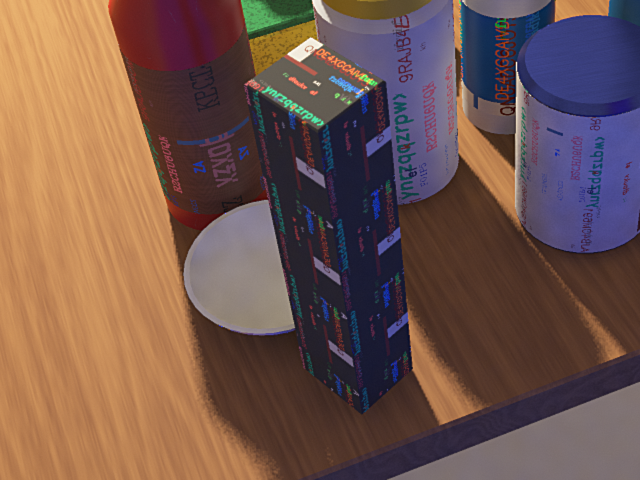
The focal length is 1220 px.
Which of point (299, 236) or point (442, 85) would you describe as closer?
point (299, 236)

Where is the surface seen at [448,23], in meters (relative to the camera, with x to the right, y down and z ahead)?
(0.065, -0.110, 0.621)

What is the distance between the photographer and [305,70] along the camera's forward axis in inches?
19.16

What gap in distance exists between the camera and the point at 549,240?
2.167ft

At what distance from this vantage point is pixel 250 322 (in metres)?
0.65

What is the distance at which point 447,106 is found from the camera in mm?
659

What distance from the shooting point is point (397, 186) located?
68.2cm

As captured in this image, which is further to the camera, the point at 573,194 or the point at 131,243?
the point at 131,243

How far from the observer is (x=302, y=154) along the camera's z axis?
485 millimetres

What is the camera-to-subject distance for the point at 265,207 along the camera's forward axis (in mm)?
684

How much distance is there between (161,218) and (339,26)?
176mm

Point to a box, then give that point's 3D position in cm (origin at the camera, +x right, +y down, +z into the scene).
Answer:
[335,217], at (0.6, -0.9, 50.2)

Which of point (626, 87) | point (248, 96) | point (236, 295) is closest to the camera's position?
point (248, 96)

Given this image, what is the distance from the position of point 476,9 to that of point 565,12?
0.15 meters

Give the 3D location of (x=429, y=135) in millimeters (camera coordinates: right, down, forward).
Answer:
(59, -56, 660)

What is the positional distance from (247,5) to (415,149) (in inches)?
6.97

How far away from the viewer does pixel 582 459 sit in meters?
1.50

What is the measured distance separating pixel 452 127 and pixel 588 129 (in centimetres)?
10.4
